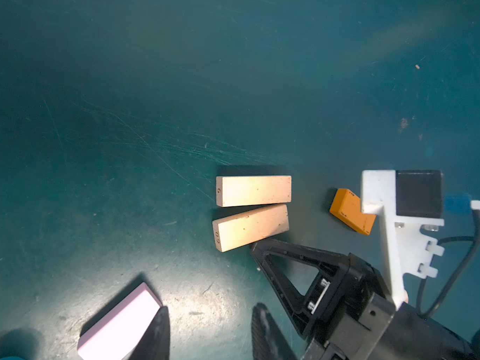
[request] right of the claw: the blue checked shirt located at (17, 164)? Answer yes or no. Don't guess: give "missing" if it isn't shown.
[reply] missing
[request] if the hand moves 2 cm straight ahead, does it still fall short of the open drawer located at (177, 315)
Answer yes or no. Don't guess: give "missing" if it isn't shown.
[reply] missing
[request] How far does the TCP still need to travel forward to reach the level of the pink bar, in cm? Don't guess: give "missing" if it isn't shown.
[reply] around 5.0 cm
